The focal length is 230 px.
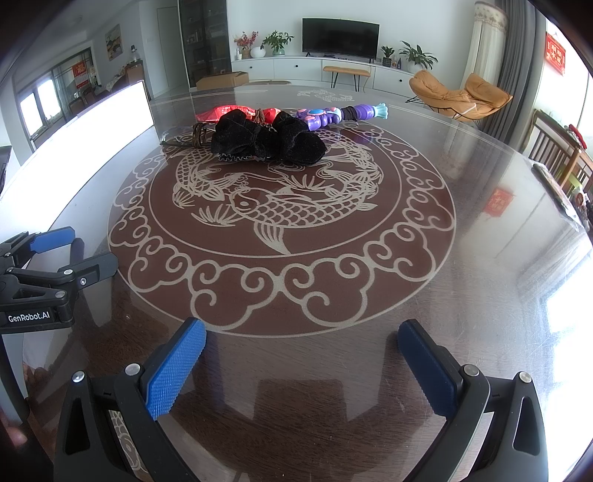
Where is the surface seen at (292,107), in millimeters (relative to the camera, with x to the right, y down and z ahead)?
(-13, -224, 293)

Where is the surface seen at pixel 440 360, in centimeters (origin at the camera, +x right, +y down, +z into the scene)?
(5.2, 3.9, 6.6)

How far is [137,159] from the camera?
0.730 feet

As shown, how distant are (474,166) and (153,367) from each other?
0.353 meters

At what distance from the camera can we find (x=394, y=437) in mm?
73

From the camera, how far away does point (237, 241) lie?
13.9cm

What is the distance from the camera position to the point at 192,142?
0.737 feet

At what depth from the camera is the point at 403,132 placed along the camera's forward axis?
0.249 m

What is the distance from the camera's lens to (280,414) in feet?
0.271

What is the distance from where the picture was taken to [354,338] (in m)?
0.104

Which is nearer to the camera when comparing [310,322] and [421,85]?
[310,322]

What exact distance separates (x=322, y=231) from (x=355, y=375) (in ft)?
0.287

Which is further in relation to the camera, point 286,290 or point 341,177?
point 341,177

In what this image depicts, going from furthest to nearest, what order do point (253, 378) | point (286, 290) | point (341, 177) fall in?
point (341, 177), point (286, 290), point (253, 378)

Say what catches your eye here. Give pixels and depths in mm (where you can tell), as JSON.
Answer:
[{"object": "dark wooden table", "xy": [481, 259], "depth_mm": 131}, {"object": "black velvet scrunchie", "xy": [268, 142], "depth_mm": 168}, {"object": "purple toy", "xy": [334, 115], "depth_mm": 225}, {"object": "orange lounge chair", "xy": [459, 96], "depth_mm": 1022}, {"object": "red packet", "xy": [225, 111]}]

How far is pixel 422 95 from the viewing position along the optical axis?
125.0 cm

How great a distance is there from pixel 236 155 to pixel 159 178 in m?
0.086

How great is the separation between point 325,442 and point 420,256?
0.119 m
